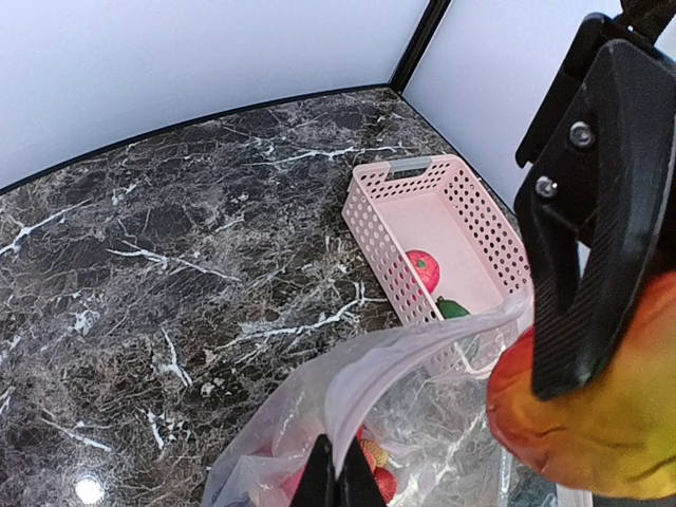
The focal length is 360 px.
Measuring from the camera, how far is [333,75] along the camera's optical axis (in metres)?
0.68

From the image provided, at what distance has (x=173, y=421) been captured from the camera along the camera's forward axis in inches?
12.36

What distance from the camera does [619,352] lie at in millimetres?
48

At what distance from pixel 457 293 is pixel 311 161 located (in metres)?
0.30

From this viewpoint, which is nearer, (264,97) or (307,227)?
(307,227)

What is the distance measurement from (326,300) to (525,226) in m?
0.35

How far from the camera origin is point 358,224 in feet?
1.54

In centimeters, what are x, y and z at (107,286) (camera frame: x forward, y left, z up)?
(36.1, 25.4, -3.6)

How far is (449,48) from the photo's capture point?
67.0 cm

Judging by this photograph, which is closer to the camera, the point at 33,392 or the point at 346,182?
the point at 33,392

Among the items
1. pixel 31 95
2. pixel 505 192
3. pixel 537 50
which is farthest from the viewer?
pixel 505 192

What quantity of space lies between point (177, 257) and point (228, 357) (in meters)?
0.14

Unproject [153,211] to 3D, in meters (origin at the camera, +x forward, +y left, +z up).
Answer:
(0.428, 0.226, 0.056)

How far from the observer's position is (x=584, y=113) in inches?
2.68

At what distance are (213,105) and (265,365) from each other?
438 millimetres

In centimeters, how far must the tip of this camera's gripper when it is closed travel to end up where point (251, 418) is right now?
27.6

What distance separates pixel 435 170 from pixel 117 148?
485 mm

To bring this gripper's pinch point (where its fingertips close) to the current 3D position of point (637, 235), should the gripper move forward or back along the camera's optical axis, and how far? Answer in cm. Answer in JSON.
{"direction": "back", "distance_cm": 4.4}

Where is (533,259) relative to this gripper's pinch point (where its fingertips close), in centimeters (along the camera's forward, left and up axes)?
(-1.1, -4.9, 5.3)

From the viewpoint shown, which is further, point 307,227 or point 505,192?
point 505,192

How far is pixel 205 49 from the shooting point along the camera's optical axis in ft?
1.51

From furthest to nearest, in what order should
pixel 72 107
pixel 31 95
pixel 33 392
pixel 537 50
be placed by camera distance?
pixel 537 50 → pixel 72 107 → pixel 31 95 → pixel 33 392

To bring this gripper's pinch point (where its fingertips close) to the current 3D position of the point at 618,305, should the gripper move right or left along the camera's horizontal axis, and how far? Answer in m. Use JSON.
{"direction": "right", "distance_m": 0.047}

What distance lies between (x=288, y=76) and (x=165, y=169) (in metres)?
0.30

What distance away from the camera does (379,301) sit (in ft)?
1.50

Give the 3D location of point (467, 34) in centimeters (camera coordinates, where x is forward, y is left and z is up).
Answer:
(62.4, -28.9, 46.1)

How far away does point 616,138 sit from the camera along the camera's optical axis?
0.176ft
